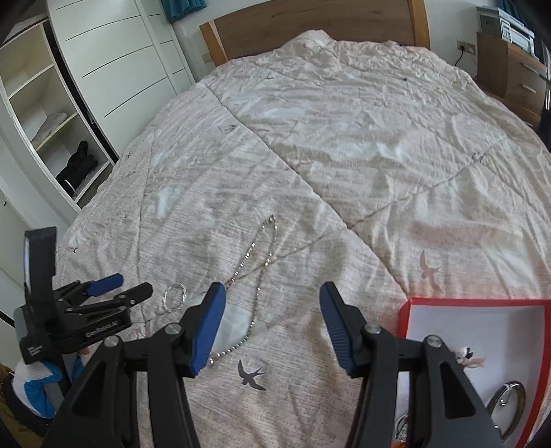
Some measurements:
Q1. I want to know how far the spot at (333, 232) is from the camera.
a) 23.7 cm
b) 44.0 cm
A1. a

Q2. How much distance separates the camera from the spot at (311, 147)?
a) 35.7 cm
b) 25.3 cm
A2. a

Q3. How far from the camera would you say the spot at (335, 72) is?
a) 65.1 cm
b) 95.0 cm
c) 44.6 cm
d) 138.7 cm
A3. a

Q4. Tell me the distance between the spot at (379, 277) and the spot at (240, 354).
a) 15.1 cm
b) 6.2 cm
c) 9.7 cm
A4. a

Q5. From the camera, how far is the spot at (379, 277)?
a) 33.3 cm
b) 58.5 cm
c) 19.0 cm
A5. c

Q6. please estimate depth for the spot at (217, 310)
a) 10.3 cm
b) 5.0 cm
A6. a

Q7. The spot at (346, 170) and the spot at (335, 72): distance?
a) 35.7 cm
b) 61.5 cm
c) 12.0 cm
d) 20.7 cm
A7. b

Q8. Distance, the spot at (311, 147) to the spot at (333, 232)?
a) 18.5 cm
b) 9.4 cm
c) 4.7 cm
A8. a

